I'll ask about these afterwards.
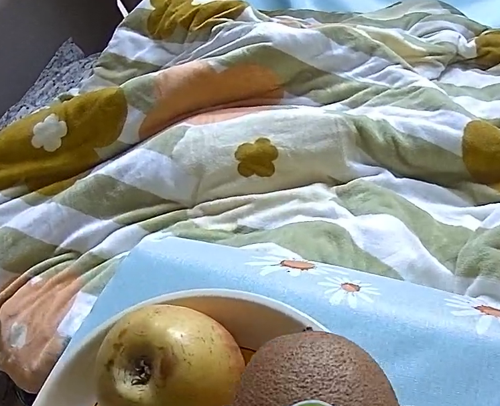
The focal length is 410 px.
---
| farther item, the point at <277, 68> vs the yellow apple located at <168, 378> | the point at <277, 68> |
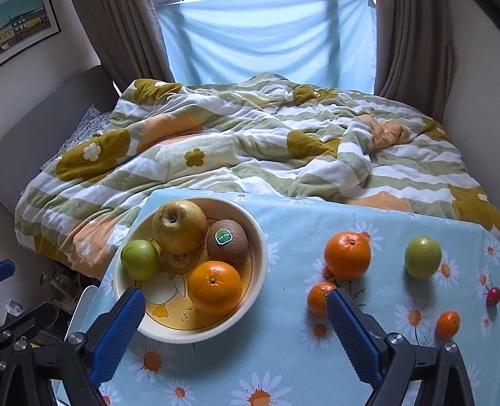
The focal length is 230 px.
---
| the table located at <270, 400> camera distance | 16.5 centimeters |
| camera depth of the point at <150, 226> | 30.3 centimeters |
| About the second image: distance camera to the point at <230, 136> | 71.8 centimeters |
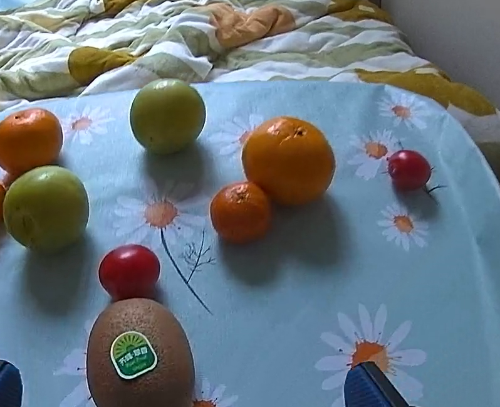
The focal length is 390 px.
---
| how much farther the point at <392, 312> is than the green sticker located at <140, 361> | 6.1 centimeters |
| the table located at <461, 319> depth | 20.3 centimeters |
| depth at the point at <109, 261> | 19.0 centimeters |
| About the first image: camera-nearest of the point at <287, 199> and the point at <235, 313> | the point at <235, 313> |
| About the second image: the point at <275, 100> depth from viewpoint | 94.9 centimeters |
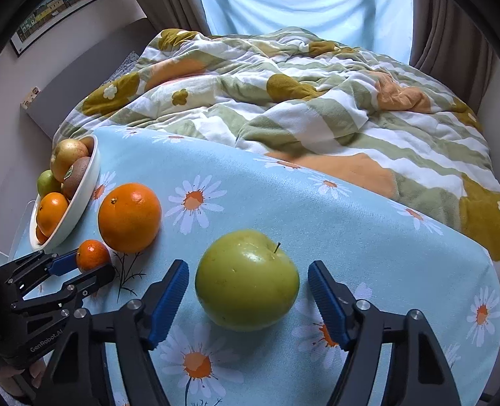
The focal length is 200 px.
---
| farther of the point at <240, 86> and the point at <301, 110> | the point at <240, 86> |
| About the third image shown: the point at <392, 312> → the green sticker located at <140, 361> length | 14.2 centimeters |
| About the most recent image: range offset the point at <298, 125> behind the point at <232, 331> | 24.4 centimeters |
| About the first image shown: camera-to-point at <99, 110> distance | 73.5 centimeters |
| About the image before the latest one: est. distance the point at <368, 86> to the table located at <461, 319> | 24.5 centimeters |
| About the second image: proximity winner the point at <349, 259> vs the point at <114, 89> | the point at <349, 259> |
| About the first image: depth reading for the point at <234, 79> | 72.8 centimeters |
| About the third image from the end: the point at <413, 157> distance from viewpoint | 66.0 centimeters |
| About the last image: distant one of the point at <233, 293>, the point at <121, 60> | the point at <121, 60> |
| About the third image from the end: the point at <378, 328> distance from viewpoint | 7.0 centimeters |
